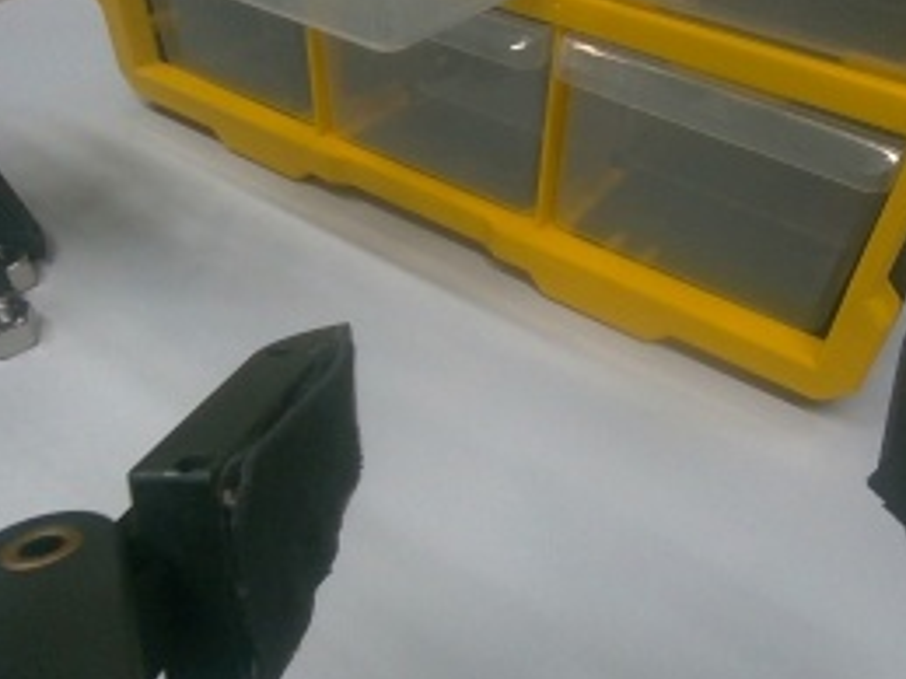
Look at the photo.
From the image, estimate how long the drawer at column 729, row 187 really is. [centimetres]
Looks like 11.2 centimetres.
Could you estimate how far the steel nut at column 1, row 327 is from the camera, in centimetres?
The depth is 26.3 centimetres.
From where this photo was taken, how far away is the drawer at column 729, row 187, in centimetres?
The depth is 26.0 centimetres.
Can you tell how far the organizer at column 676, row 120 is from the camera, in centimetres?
Close to 24.4 centimetres.
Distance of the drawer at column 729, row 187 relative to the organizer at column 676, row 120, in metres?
0.032 metres or so.
